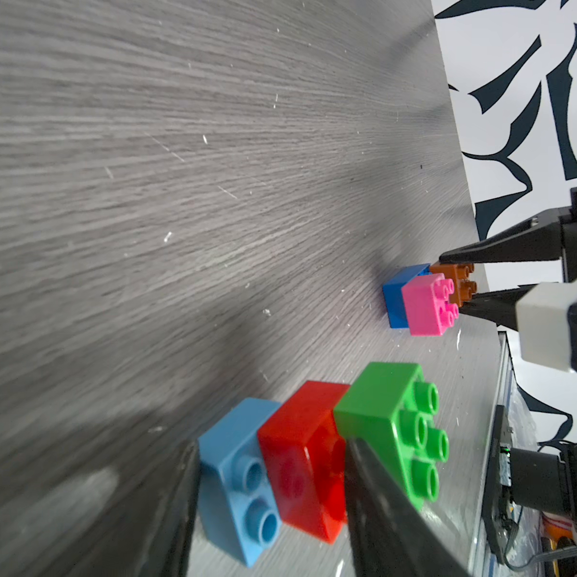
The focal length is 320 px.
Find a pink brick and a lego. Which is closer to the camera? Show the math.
Pink brick: pixel (431, 311), depth ≈ 19.8 cm
Lego: pixel (302, 445), depth ≈ 8.3 cm
Depths: 8.3 < 19.8
Closer: lego
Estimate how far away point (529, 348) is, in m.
0.152
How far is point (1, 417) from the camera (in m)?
0.068
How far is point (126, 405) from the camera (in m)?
0.088
